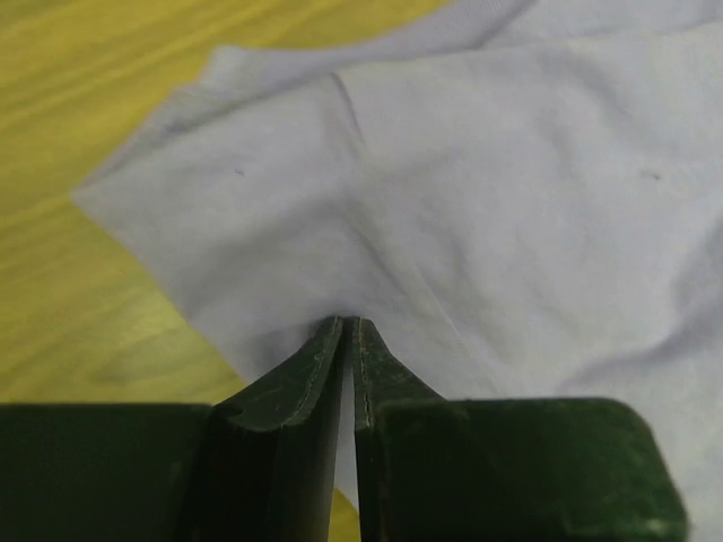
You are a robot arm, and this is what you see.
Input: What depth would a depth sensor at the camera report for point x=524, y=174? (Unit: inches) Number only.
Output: 6.1
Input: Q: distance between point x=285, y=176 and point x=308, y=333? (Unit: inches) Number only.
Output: 2.1
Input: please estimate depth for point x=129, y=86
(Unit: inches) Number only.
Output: 5.3
